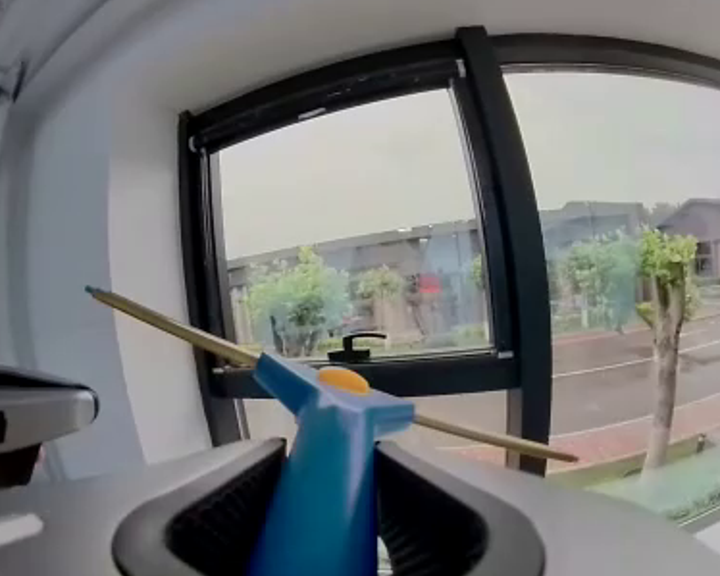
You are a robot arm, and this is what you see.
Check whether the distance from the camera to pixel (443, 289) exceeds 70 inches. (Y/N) N
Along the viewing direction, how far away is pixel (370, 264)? 32.7 inches
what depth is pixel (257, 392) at 33.1 inches
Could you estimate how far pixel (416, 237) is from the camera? 31.5 inches
